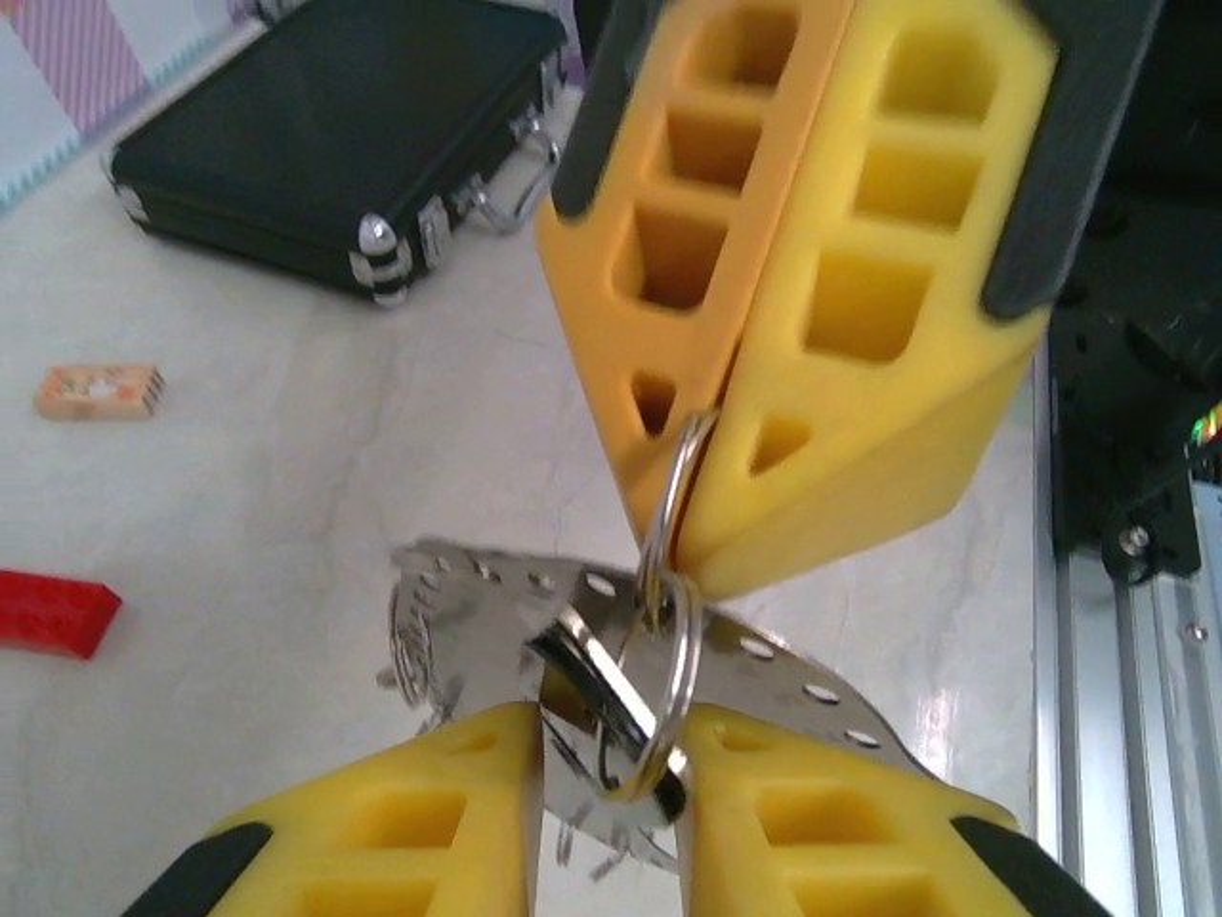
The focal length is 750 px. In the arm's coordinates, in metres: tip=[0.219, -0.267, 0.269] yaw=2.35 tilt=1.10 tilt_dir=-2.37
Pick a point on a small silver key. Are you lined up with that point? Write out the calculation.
Small silver key: pixel (575, 669)
Spot straight below the gripper: (606, 744)
Error right in the image ≈ -0.004 m
Error up in the image ≈ 0.004 m
Image right, in the arm's axes = (cos(yaw), sin(yaw)) = (cos(2.35), sin(2.35)) = (-0.703, 0.711)
Image up, in the arm's axes = (-sin(yaw), cos(yaw)) = (-0.711, -0.703)
Move = error right * image right + error up * image up = -0.004 * (-0.703, 0.711) + 0.004 * (-0.711, -0.703) = (0.000, -0.006) m
Target = tip + move = (0.219, -0.267) + (0.000, -0.006) = (0.219, -0.273) m
Distance to move = sqrt(0.000^2 + (-0.006)^2) = 0.006 m
Lined up (within 0.02 m)? 0.006 < 0.02, so yes
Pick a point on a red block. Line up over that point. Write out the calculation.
Red block: pixel (56, 616)
Spot straight below the gripper: (606, 744)
Error right in the image ≈ -0.248 m
Error up in the image ≈ 0.122 m
Image right, in the arm's axes = (cos(yaw), sin(yaw)) = (cos(2.35), sin(2.35)) = (-0.703, 0.711)
Image up, in the arm's axes = (-sin(yaw), cos(yaw)) = (-0.711, -0.703)
Move = error right * image right + error up * image up = -0.248 * (-0.703, 0.711) + 0.122 * (-0.711, -0.703) = (0.088, -0.262) m
Target = tip + move = (0.219, -0.267) + (0.088, -0.262) = (0.307, -0.529) m
Distance to move = sqrt(0.088^2 + (-0.262)^2) = 0.276 m
Already lined up (within 0.02 m)? 0.276 >= 0.02, so no
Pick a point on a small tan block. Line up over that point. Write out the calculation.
Small tan block: pixel (102, 392)
Spot straight below the gripper: (606, 744)
Error right in the image ≈ -0.280 m
Error up in the image ≈ 0.258 m
Image right, in the arm's axes = (cos(yaw), sin(yaw)) = (cos(2.35), sin(2.35)) = (-0.703, 0.711)
Image up, in the arm's axes = (-sin(yaw), cos(yaw)) = (-0.711, -0.703)
Move = error right * image right + error up * image up = -0.280 * (-0.703, 0.711) + 0.258 * (-0.711, -0.703) = (0.013, -0.380) m
Target = tip + move = (0.219, -0.267) + (0.013, -0.380) = (0.232, -0.647) m
Distance to move = sqrt(0.013^2 + (-0.380)^2) = 0.380 m
Already lined up (within 0.02 m)? 0.380 >= 0.02, so no
